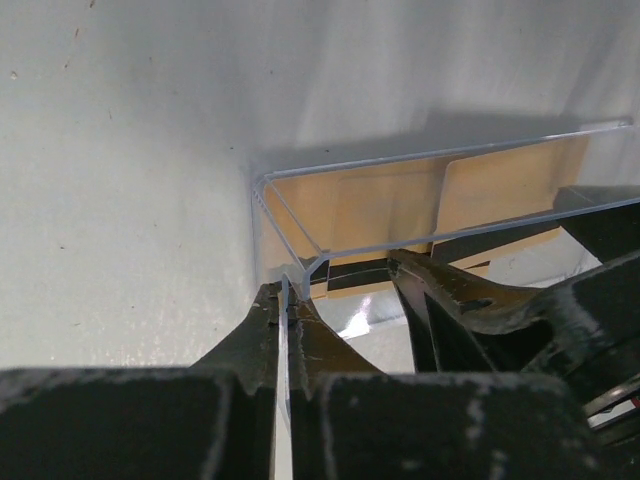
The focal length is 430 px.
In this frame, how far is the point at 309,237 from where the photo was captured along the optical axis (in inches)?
6.71

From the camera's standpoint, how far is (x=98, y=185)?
137mm

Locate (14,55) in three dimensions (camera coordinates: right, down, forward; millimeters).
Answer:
(-84, -51, 112)

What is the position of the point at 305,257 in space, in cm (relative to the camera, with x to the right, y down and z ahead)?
(-0.6, 0.7, 17.8)

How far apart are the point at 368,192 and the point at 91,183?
0.103m

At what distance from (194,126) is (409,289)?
98 millimetres

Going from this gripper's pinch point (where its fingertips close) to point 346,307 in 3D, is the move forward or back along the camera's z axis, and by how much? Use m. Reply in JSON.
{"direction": "forward", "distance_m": 0.055}

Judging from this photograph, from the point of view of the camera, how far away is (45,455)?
0.096 ft

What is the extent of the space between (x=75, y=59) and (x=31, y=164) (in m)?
0.035

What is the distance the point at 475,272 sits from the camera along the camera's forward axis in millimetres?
223

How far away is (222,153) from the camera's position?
0.484 feet

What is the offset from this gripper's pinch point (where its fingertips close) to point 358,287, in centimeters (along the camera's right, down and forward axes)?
(2.9, 0.2, 4.9)

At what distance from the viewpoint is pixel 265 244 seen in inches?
6.75

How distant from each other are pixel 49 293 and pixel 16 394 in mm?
137

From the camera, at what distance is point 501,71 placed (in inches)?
6.89

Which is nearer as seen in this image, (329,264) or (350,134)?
(350,134)

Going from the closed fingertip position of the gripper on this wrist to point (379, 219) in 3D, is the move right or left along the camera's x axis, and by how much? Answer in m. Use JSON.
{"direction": "right", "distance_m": 0.037}

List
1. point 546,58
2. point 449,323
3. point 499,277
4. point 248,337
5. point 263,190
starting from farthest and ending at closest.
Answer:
point 499,277 → point 546,58 → point 263,190 → point 449,323 → point 248,337

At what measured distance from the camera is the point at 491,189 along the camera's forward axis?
0.203 metres

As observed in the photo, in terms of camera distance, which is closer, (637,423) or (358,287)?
(637,423)

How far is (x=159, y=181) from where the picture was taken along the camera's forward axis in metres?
0.144

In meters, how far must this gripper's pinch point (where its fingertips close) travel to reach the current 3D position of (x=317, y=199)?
0.043

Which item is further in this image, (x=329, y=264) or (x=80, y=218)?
(x=329, y=264)

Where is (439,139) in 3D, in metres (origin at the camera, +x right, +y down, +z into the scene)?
(0.048, -0.041, 0.179)

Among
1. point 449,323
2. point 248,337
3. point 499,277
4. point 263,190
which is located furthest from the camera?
point 499,277

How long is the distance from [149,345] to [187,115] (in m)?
0.096

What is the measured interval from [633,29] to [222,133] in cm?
18.0
